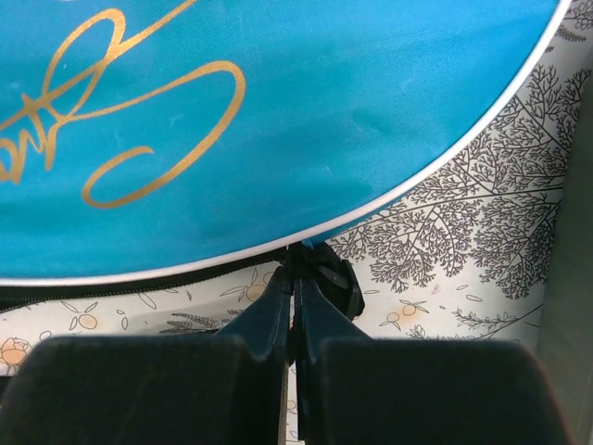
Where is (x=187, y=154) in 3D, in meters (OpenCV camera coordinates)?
(-0.040, -0.026, 0.133)

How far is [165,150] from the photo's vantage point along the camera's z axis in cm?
13.3

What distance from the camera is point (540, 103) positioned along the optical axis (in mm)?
148

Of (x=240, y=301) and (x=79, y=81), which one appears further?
(x=240, y=301)

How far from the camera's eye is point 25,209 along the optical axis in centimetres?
14.1

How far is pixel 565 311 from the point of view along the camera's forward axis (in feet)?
0.526

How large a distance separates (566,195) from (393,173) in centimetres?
8.6

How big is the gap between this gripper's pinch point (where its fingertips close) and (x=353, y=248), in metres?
0.037

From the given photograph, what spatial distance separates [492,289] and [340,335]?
0.136 meters

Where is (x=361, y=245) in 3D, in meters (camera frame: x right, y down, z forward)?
(0.030, 0.009, 0.171)

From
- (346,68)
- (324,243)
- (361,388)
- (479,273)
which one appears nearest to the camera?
(361,388)

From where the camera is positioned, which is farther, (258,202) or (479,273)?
(479,273)

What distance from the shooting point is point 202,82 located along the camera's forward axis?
0.127 m

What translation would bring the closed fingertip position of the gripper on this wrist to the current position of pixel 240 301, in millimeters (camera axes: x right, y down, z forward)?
(-27, 18, 32)

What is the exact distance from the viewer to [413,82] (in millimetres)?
123

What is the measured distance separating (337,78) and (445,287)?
0.116 m

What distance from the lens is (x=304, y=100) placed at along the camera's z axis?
0.125 metres

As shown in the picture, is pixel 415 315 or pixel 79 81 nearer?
pixel 79 81

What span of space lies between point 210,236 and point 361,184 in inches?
2.36

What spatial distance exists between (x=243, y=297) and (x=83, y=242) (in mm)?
75

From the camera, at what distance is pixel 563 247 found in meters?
0.159

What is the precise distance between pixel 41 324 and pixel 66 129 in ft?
0.361

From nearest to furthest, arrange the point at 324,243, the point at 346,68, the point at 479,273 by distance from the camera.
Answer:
the point at 346,68, the point at 324,243, the point at 479,273

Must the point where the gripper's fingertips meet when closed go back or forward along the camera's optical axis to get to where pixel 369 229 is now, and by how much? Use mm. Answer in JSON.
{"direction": "forward", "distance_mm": 19}

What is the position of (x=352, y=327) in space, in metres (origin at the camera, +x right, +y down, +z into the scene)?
(0.013, 0.023, 0.082)

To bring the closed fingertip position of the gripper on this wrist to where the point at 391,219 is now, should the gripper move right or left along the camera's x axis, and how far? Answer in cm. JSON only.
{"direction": "right", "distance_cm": 4.5}
